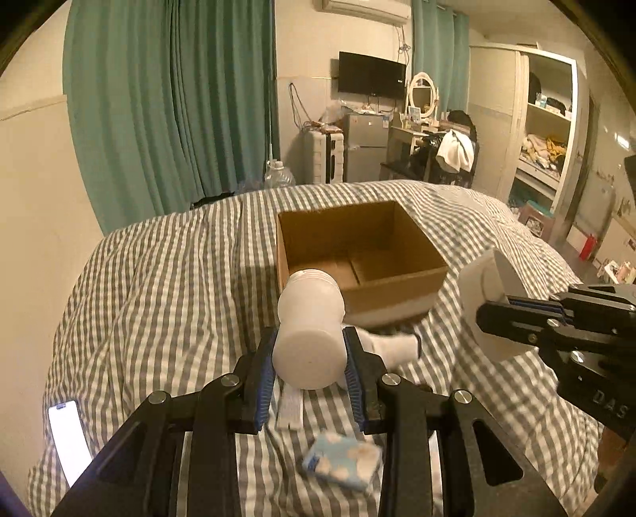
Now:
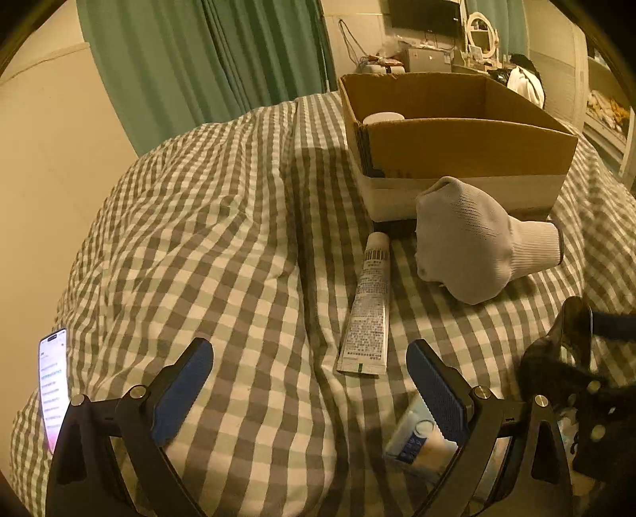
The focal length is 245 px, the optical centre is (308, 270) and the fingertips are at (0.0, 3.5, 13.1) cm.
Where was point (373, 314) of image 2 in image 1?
[294, 397]
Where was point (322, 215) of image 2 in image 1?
[261, 331]
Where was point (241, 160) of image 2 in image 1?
[202, 278]
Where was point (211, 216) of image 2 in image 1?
[192, 336]
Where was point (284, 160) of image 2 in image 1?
[232, 275]
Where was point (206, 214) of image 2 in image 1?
[189, 335]
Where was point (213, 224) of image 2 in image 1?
[195, 344]
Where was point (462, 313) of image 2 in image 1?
[345, 395]
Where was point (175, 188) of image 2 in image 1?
[157, 302]
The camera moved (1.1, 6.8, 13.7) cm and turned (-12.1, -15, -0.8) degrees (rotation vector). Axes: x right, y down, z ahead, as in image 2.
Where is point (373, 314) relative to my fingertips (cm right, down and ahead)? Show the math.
In image 1: (294, 397)
Lens distortion: too large to triangulate
Depth by eye: about 16.5 cm
Right of the camera = (x - centre x) * depth / focal length = (373 - 308) * 16.5 / 245 = 4.4 cm
Down from the camera = (y - centre y) * depth / focal length = (314 - 270) * 16.5 / 245 = 3.0 cm
Offset = (right, down, depth) - fingertips = (4.4, 3.0, 16.5) - (0.0, 3.5, 13.1) = (4.4, -0.5, 3.4) cm
Would closing now pinch that exact spot? no
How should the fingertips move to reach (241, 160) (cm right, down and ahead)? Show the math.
In image 1: (202, 278)
Lens distortion: too large to triangulate
Depth by eye: about 28.4 cm
Right of the camera: about -8.7 cm
Down from the camera: about -14.3 cm
Offset = (right, down, depth) - fingertips = (-8.7, -14.3, 28.4) - (0.0, 3.5, 13.1) = (-8.7, -17.8, 15.3) cm
Would closing now pinch that exact spot? no
